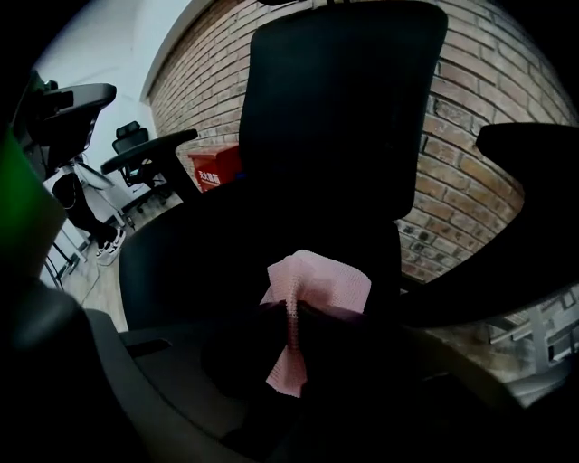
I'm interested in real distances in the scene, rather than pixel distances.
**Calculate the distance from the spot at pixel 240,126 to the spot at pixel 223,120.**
Around 45 centimetres

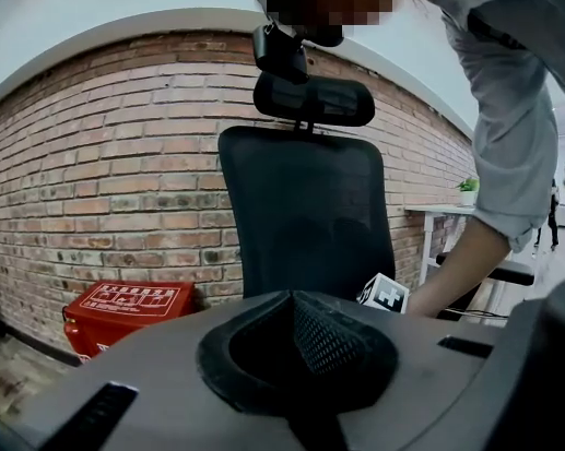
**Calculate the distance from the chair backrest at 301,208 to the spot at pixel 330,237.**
Around 11 centimetres

